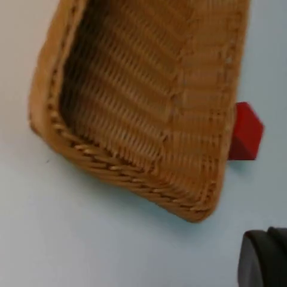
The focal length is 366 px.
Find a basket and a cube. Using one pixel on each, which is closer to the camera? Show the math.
Basket: pixel (147, 101), depth ≈ 36.4 cm
Cube: pixel (247, 132), depth ≈ 41.6 cm
Compare the depths: 36.4 < 41.6
Closer to the camera: basket
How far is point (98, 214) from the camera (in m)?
0.32
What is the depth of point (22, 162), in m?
0.28
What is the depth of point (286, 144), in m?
0.62
